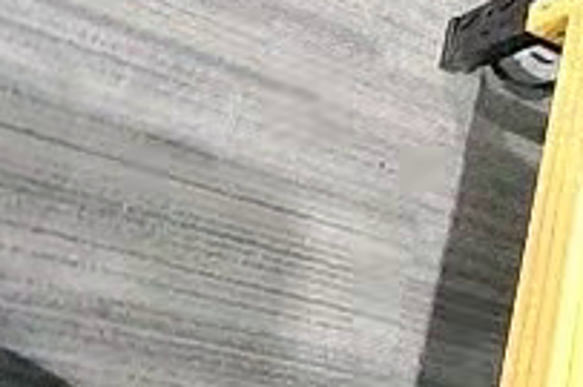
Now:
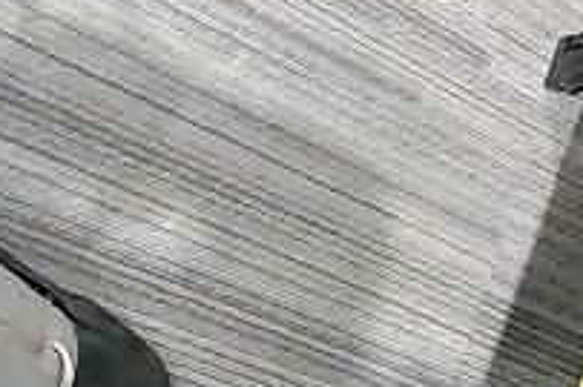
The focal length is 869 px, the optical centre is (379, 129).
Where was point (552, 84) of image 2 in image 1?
[447, 65]
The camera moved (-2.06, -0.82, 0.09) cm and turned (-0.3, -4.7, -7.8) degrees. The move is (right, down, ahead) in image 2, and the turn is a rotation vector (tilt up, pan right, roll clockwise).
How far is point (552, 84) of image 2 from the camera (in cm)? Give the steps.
Match in image 1: (447, 65)
Lens distortion: small
With the camera's turn undone = (447, 65) rotated by (0.3, 4.7, 7.8) degrees = (528, 75)
Disparity in x = 528 − 552 = -24 px
Pixels from centre = 528 − 379 = 149 px
Depth = (focal length × move right − pixels from centre × move ahead) / disparity = (869 × (-2.06) − 149 × 0.09) / (-24) = (-1790.14 − 13.41) / (-24) = -1803.55 / (-24) = 75.1 cm
